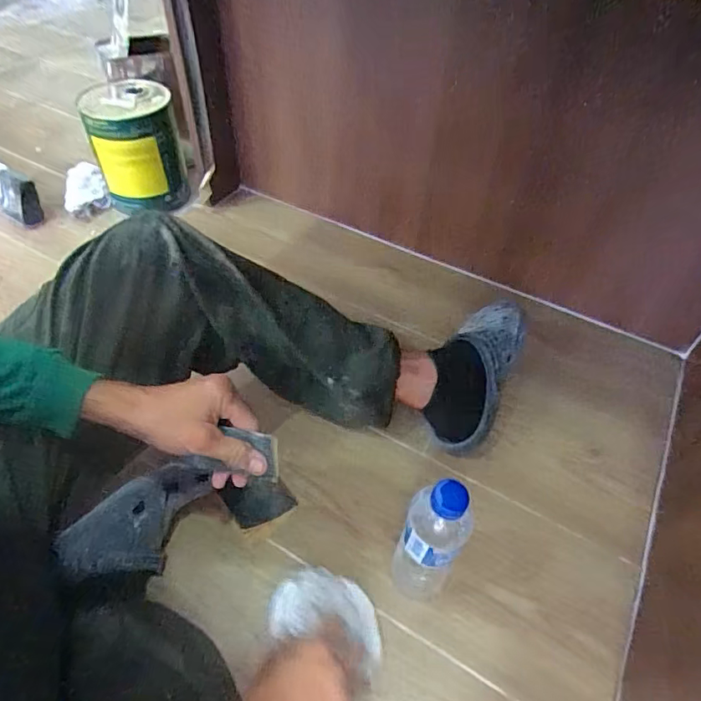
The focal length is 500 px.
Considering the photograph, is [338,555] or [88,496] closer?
[88,496]

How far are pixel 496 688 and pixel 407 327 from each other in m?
0.499

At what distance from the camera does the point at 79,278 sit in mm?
514

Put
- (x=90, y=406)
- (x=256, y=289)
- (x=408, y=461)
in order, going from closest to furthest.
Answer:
(x=90, y=406) < (x=256, y=289) < (x=408, y=461)

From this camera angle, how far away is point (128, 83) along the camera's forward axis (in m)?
0.915

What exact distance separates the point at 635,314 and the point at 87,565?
3.051 ft

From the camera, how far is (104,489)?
0.521 m

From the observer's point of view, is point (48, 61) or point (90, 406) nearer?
point (90, 406)

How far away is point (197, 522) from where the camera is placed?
0.603 metres

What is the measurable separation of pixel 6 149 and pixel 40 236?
0.340m

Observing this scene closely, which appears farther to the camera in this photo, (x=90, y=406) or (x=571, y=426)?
(x=571, y=426)

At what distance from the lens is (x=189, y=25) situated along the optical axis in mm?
759

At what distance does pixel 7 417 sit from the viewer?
40.8cm

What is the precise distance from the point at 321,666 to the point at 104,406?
0.289 meters

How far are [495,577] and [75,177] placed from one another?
1.087 meters

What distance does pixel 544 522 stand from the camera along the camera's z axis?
24.44 inches

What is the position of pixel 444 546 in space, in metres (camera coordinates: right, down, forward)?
(0.083, 0.173, 0.440)

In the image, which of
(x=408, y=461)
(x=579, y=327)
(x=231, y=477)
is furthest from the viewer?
(x=579, y=327)

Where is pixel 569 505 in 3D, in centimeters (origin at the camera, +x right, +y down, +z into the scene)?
(27.9, 19.8, 63.7)

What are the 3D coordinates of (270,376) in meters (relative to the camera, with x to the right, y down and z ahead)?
(-0.096, 0.031, 0.604)

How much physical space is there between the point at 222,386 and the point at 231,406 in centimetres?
2.0

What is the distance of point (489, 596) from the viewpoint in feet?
1.850

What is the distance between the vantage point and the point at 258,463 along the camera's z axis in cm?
43.4
